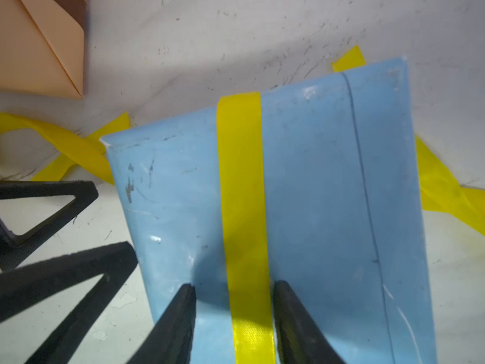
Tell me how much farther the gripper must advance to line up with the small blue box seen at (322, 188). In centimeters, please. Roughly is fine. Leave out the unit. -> 1
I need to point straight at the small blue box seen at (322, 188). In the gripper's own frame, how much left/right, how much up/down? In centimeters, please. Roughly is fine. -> right by 4, then up by 5
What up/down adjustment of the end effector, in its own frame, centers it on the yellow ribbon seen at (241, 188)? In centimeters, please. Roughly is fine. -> up by 4
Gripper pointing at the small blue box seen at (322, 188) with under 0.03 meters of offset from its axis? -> no
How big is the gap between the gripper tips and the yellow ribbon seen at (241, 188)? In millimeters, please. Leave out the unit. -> 47
